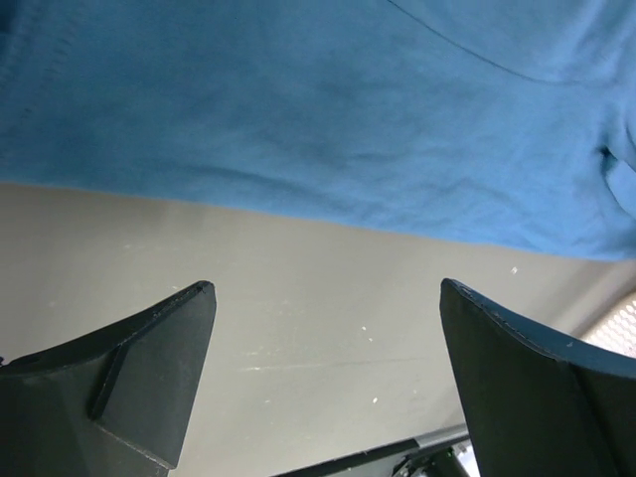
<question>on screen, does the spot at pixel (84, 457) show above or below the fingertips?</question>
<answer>below</answer>
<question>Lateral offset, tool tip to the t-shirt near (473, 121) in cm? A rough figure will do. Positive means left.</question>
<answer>-8</answer>
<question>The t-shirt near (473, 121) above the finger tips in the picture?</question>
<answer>yes</answer>
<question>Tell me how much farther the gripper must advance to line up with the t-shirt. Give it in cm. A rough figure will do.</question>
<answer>10</answer>
